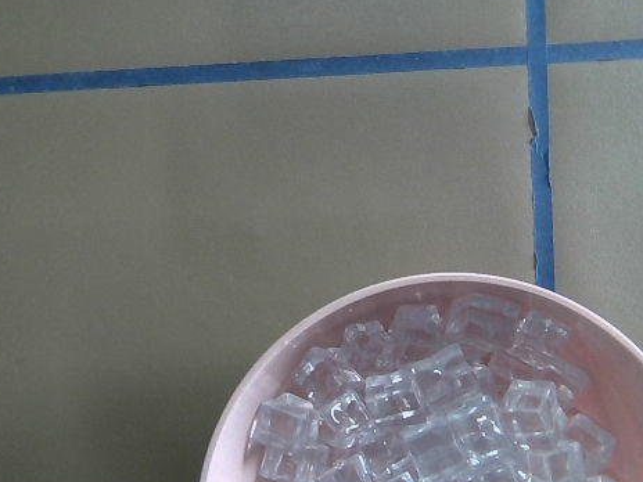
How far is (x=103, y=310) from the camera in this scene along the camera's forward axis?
357 millimetres

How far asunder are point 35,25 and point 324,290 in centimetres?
22.1

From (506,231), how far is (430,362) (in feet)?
0.319

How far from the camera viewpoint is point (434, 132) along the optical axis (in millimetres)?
353

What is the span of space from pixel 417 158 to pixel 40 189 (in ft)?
0.693

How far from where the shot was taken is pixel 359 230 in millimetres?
353

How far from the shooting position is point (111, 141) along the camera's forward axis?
36.0 cm

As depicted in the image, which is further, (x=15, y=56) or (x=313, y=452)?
(x=15, y=56)

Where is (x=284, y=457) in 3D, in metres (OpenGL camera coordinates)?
(-0.017, -0.103, -0.301)

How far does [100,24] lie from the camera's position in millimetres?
363

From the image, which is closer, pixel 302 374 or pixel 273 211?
pixel 302 374

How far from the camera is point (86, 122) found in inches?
14.21

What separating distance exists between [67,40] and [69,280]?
135 mm

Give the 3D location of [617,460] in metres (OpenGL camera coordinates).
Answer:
(0.139, -0.103, -0.297)

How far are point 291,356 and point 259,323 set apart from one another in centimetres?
7.0

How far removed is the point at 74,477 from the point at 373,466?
0.175m

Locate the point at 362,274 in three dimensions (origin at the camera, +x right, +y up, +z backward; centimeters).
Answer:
(2.2, -1.9, -35.3)

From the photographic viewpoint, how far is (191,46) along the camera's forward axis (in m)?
0.360

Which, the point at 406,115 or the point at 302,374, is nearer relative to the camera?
the point at 302,374

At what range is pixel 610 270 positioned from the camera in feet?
1.136

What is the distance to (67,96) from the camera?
1.187ft
